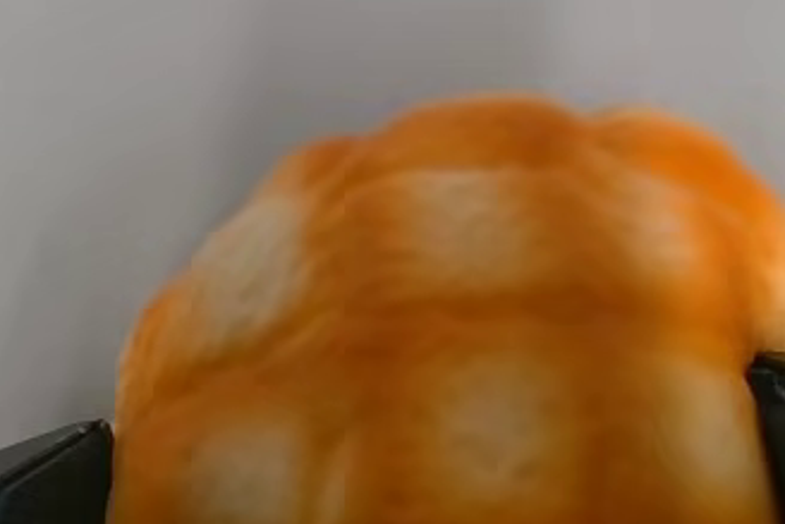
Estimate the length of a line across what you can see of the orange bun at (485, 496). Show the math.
Physical span ~ 6.2 cm
Edge pixels: (111, 506), (769, 489)
Span in the image = sqrt((769 - 111)**2 + (506 - 489)**2) = 658 px
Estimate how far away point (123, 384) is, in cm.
10.5
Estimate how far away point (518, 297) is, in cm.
8.4
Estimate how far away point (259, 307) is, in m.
0.092
